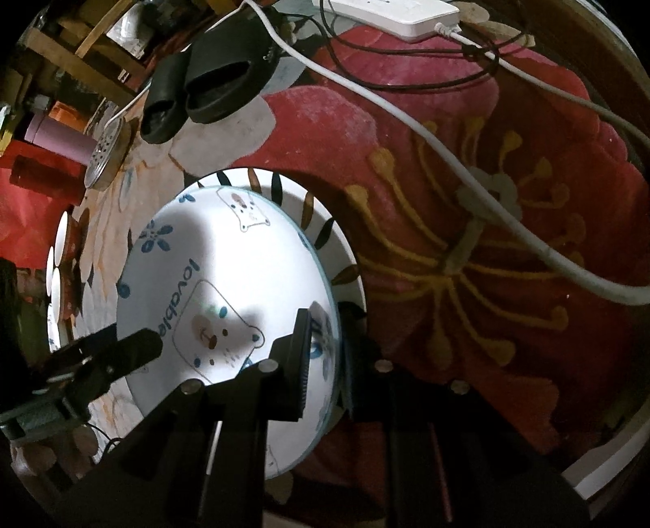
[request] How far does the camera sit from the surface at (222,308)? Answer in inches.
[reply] about 6.0 in
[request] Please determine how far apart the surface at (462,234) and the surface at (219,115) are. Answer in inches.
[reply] about 9.4 in
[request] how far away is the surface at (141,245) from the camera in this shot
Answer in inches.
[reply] about 6.2 in
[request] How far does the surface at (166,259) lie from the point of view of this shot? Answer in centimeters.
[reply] about 16.7 cm
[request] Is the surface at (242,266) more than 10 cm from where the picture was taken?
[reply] yes
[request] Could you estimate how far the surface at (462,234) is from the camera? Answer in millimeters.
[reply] about 132 mm
